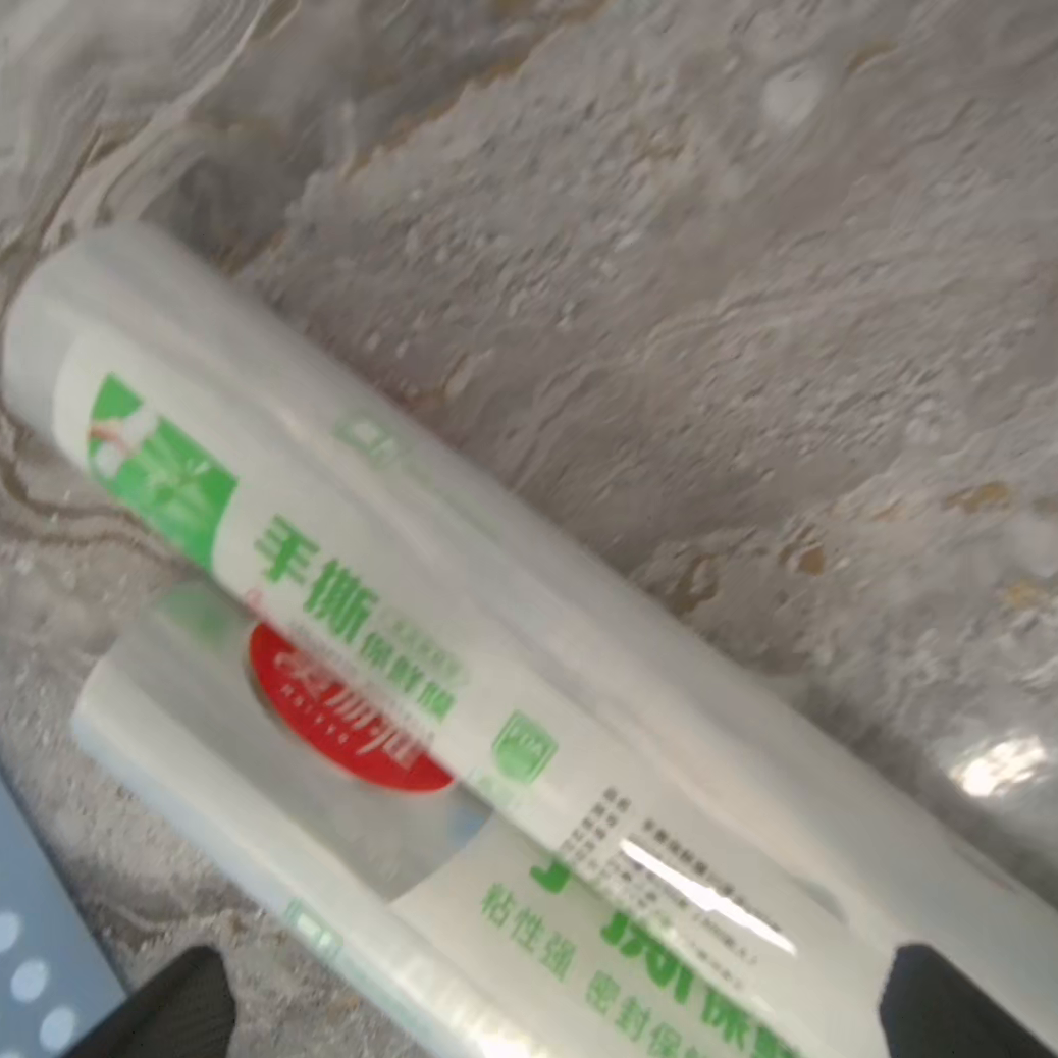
Okay, and how long is the green label near (151, 465)? Roughly is fine. 3 centimetres.
